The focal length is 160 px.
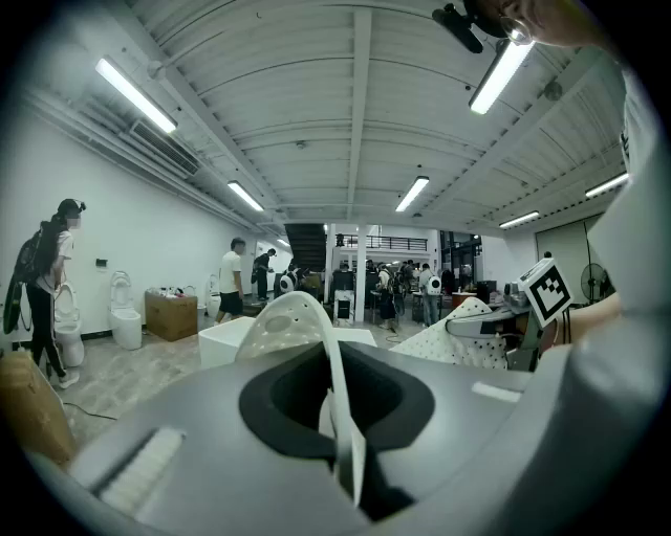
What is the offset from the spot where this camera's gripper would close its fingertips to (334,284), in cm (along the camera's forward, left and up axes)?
(432.6, -6.6, -46.4)

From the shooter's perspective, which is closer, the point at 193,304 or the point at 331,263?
the point at 193,304

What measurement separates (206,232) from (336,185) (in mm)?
3243

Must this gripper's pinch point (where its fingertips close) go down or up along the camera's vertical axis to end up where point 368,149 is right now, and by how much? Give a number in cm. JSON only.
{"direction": "up", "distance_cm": 176.5}

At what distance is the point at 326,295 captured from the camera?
4472 mm

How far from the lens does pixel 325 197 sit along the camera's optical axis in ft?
11.552

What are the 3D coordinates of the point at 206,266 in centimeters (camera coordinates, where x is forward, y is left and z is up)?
(326.2, 307.8, -1.1)

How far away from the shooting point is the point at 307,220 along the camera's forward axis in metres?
4.542

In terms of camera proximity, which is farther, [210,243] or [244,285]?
[244,285]

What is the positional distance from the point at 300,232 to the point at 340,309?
9.504 feet

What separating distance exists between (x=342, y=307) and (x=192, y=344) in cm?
300.8

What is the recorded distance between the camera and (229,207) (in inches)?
149.79

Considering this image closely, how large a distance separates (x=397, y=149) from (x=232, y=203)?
3.972 meters

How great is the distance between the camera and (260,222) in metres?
4.619

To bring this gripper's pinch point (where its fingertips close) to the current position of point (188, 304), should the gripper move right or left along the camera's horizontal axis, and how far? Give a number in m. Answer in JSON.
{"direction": "left", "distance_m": 2.345}

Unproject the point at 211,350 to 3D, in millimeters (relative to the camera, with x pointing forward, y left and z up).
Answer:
(1030, 1002, -700)

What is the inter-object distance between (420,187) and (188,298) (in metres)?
4.247

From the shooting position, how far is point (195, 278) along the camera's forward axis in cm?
293.9

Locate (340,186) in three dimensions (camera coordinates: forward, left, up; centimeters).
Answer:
(305.6, -16.2, 163.8)

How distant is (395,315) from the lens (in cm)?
349.1

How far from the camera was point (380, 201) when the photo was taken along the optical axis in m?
3.573

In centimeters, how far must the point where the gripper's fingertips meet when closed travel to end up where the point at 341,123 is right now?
230.3

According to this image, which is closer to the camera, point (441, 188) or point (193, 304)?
point (193, 304)

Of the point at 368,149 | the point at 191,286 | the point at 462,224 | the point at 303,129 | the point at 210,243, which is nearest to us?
the point at 303,129

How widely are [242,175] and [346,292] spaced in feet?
10.925

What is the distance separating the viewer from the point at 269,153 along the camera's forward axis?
2.059m

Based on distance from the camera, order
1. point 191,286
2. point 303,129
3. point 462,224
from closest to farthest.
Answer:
1. point 303,129
2. point 191,286
3. point 462,224
